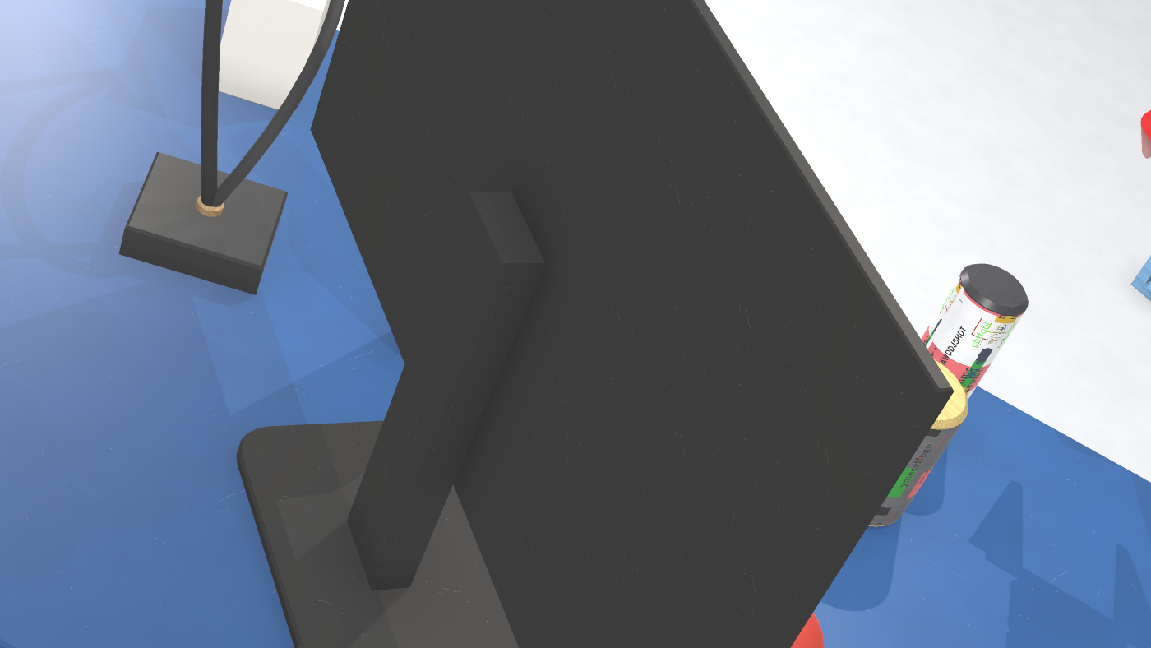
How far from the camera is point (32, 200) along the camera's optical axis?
1325 mm

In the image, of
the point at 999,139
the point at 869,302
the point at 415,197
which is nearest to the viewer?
the point at 869,302

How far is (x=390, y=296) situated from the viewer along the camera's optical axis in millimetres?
1192

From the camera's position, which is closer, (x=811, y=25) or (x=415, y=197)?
(x=415, y=197)

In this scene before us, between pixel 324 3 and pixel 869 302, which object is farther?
pixel 324 3

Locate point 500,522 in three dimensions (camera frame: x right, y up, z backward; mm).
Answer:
(-41, -109, -1059)

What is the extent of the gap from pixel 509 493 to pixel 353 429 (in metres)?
0.23

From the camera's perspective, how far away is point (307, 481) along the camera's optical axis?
3.957 ft

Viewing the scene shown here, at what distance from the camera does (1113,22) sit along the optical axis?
344.3 cm

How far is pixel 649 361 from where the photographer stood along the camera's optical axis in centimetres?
91.0

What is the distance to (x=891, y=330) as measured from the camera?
0.74 metres

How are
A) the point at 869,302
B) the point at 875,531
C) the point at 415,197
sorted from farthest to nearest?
the point at 875,531, the point at 415,197, the point at 869,302

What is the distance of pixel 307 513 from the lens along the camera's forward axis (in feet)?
3.89

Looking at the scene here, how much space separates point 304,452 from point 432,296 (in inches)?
8.03

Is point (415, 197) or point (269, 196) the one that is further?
point (269, 196)

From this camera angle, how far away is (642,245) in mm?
913

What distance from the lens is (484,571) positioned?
119.9cm

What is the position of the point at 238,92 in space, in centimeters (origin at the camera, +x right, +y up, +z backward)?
(-25.8, 17.7, -147.6)

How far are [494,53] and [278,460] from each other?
12.44 inches

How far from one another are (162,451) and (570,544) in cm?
33.3

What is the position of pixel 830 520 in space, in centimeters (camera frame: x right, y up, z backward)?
(10.3, -7.9, -78.2)

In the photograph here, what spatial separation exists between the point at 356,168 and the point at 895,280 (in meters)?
1.53

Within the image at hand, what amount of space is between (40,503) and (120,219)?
268mm
